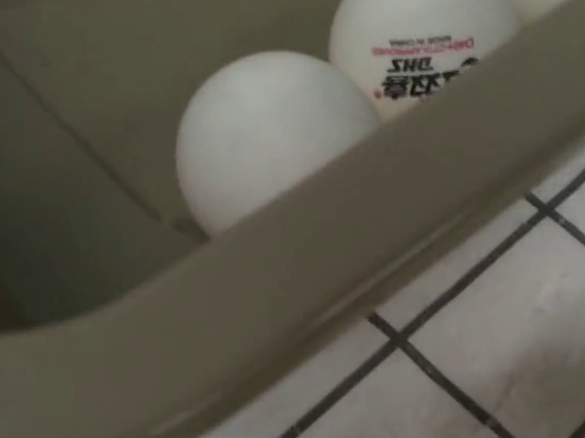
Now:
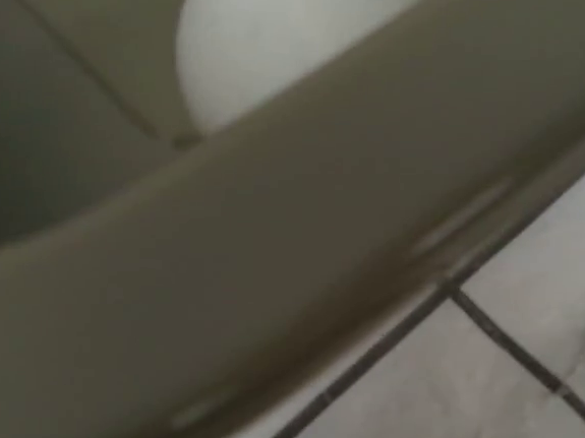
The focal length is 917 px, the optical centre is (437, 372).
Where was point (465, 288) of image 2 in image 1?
[412, 339]
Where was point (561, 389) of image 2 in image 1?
[489, 421]
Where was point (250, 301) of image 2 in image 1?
[219, 352]
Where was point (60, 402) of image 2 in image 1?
[104, 414]
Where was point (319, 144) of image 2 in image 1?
[264, 254]
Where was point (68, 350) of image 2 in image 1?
[108, 382]
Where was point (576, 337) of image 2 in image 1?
[503, 379]
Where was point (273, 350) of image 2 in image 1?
[233, 381]
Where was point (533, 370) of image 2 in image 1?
[467, 406]
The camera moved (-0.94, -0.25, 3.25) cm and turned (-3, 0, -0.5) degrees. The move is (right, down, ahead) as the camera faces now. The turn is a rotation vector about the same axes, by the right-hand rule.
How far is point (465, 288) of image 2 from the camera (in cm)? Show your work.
Match in image 1: (412, 339)
Lens distortion: small
Corrected for the turn = (412, 339) rotated by (3, 0, 0.5) degrees = (412, 291)
Disparity in x = 412 - 465 = -53 px
Pixels from centre = 412 - 437 = -25 px
Depth = (focal length * move right - pixels from centre * move ahead) / disparity = (917 * (-0.94) - (-25) * 3.25) / (-53) = (-861.98 - (-81.25)) / (-53) = -780.73 / (-53) = 14.7 cm
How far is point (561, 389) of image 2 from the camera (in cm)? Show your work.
Match in image 1: (489, 421)
Lens distortion: small
Corrected for the turn = (489, 421) rotated by (3, 0, 0.5) degrees = (489, 373)
Disparity in x = 489 - 561 = -72 px
Pixels from centre = 489 - 437 = 52 px
Depth = (focal length * move right - pixels from centre * move ahead) / disparity = (917 * (-0.94) - 52 * 3.25) / (-72) = (-861.98 - 169) / (-72) = -1030.98 / (-72) = 14.3 cm
